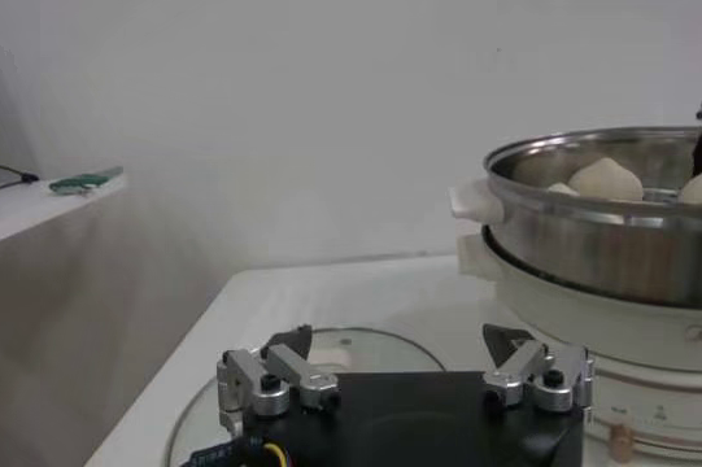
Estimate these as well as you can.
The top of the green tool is 23.8 centimeters above the table.
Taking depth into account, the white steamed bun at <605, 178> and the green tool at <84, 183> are 63.1 centimeters apart.
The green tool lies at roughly 55.1 centimeters from the camera.
